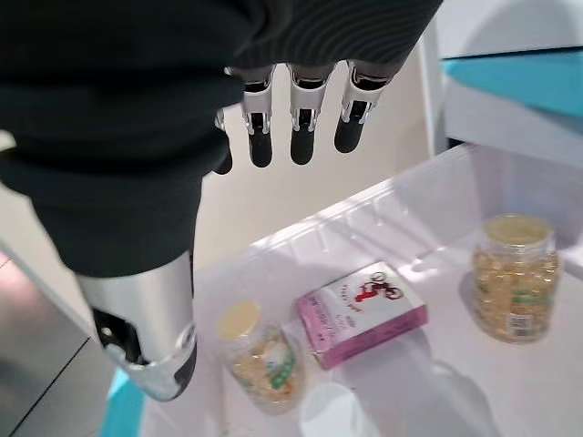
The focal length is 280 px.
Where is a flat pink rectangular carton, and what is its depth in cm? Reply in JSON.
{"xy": [362, 312], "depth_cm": 26.6}
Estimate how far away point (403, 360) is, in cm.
23.7
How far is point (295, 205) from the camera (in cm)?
58.3
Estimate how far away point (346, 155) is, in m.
0.556
